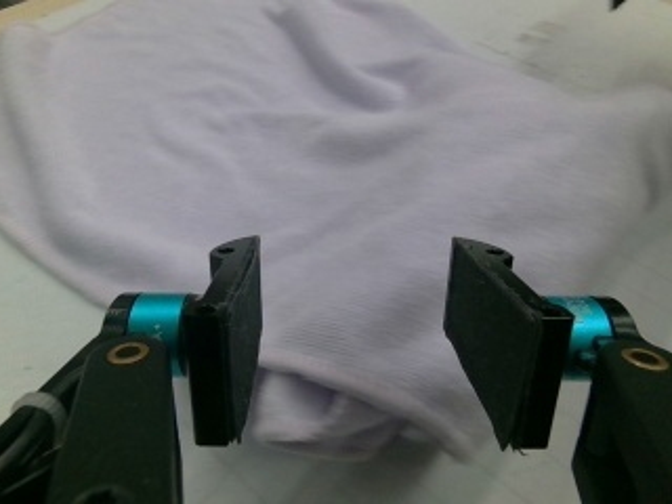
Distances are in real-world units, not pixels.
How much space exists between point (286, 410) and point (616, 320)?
90 millimetres

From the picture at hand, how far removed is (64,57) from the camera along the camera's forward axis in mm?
300

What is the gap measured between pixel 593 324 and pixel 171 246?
0.182m

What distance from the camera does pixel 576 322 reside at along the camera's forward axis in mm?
78

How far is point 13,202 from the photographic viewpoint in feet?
0.720

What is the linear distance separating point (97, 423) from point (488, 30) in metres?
0.407

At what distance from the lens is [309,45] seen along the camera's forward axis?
33.6 cm

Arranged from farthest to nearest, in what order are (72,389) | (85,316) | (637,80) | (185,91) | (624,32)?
(624,32) > (637,80) > (185,91) > (85,316) > (72,389)

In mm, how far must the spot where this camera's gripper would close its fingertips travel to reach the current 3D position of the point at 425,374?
42

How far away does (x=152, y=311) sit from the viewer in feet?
0.257

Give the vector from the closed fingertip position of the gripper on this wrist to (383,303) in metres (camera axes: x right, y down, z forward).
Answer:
(0.012, 0.010, 0.040)

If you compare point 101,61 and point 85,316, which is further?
point 101,61

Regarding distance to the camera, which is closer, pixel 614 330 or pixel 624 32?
pixel 614 330

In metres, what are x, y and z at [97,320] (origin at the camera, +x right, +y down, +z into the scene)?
(-0.101, 0.029, 0.187)

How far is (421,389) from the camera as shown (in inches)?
5.14

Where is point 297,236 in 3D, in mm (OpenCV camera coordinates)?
(-19, -8, 219)

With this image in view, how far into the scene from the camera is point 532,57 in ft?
1.154

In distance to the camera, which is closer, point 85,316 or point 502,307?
point 502,307

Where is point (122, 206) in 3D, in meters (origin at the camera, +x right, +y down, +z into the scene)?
(-0.108, -0.023, 0.225)

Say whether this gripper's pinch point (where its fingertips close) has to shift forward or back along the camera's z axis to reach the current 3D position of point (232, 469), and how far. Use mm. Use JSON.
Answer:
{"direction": "forward", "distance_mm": 44}

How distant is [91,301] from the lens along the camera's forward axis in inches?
7.55

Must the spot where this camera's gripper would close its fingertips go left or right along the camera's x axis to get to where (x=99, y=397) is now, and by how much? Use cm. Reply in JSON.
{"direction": "left", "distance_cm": 3.4}

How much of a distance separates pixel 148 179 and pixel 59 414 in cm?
19.7

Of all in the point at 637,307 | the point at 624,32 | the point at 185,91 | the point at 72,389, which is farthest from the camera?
the point at 624,32

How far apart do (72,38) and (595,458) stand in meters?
0.383

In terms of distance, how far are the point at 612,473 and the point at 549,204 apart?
0.135 metres

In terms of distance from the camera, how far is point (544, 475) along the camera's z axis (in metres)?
0.168
